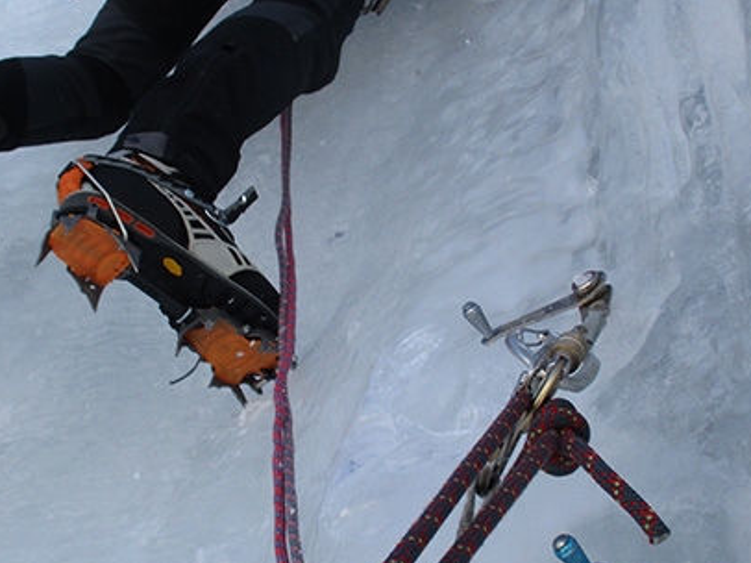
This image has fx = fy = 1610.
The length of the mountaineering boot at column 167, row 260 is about 0.3 metres.
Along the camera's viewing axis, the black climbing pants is 2.0 metres out.
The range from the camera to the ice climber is 2.0 metres.
